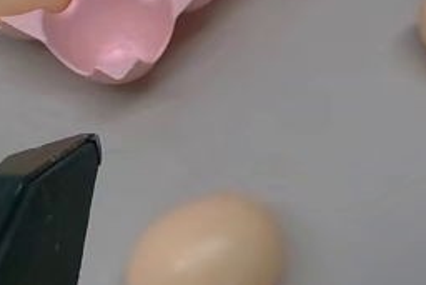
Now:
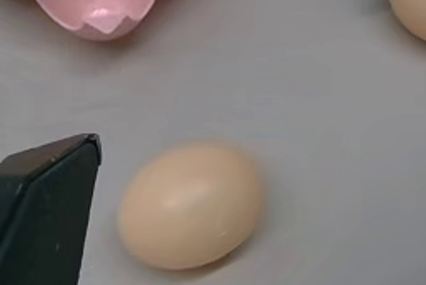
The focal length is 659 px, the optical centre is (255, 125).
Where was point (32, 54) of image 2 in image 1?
[46, 100]
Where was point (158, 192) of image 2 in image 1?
[168, 252]
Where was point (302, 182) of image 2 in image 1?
[325, 232]
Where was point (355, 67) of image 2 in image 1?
[382, 103]
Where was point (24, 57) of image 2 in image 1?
[38, 103]
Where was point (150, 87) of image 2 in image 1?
[166, 132]
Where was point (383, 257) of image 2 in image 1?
out of view
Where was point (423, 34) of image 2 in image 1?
out of view
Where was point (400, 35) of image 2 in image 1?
out of view
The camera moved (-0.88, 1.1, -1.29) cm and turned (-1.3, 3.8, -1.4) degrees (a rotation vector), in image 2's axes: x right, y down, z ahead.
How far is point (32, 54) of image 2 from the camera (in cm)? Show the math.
Match in image 1: (46, 100)
Lens distortion: small
With the camera's turn undone = (46, 100) rotated by (1.3, -3.8, 1.4) degrees = (-3, 78)
Shift in x = -3 - 32 = -35 px
Pixels from centre = -3 - 255 = -258 px
Depth = (focal length * move right - pixels from centre * move ahead) / shift = (659 * (-0.88) - (-258) * (-1.29)) / (-35) = (-579.92 - 332.82) / (-35) = -912.74 / (-35) = 26.1 cm
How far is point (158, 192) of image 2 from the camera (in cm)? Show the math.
Match in image 1: (168, 252)
Lens distortion: small
With the camera's turn undone = (168, 252) rotated by (1.3, -3.8, 1.4) degrees = (121, 235)
Shift in y = 235 - 192 = 43 px
Pixels from centre = 235 - 125 = 110 px
Depth = (focal length * move down - pixels from centre * move ahead) / shift = (659 * 1.1 - 110 * (-1.29)) / 43 = (724.9 - (-141.9)) / 43 = 866.8 / 43 = 20.2 cm
